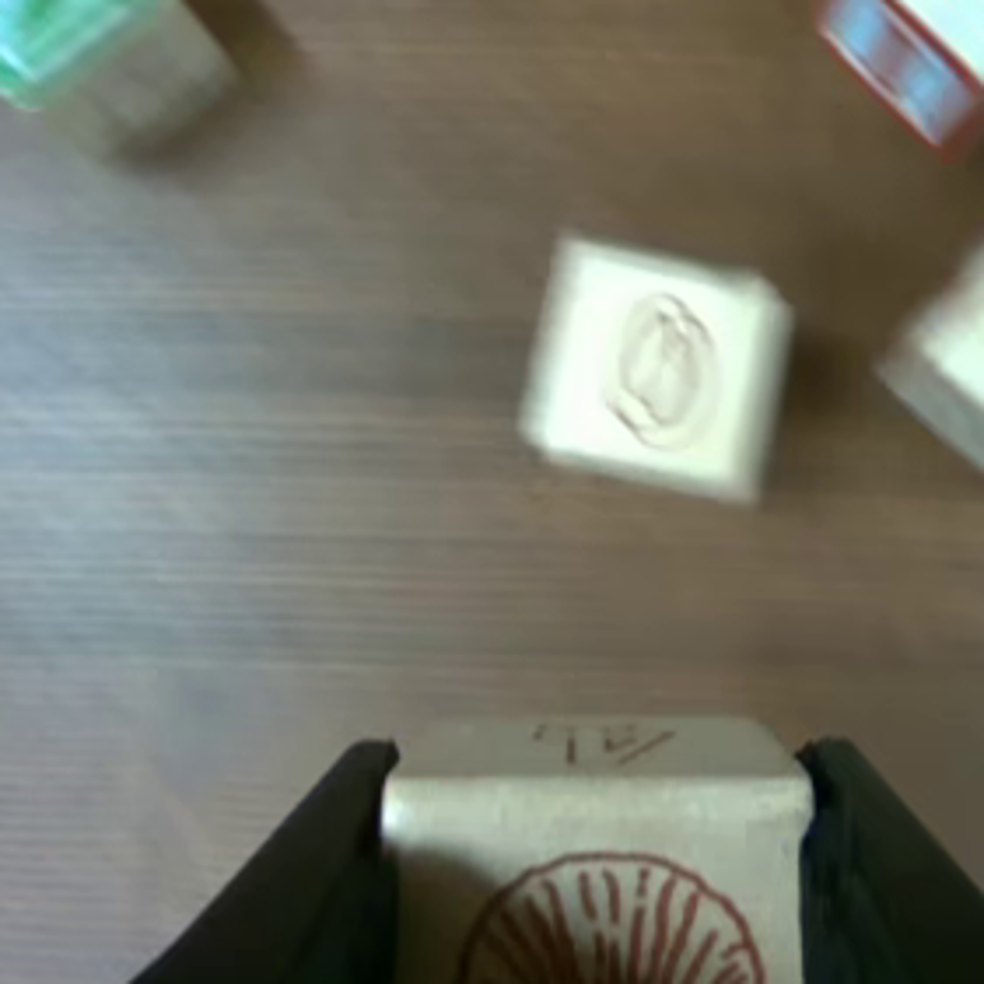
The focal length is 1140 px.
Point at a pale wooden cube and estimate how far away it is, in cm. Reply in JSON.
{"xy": [663, 337], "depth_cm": 16.1}
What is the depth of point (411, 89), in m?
0.197
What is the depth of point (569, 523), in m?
0.188
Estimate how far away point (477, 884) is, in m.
0.075
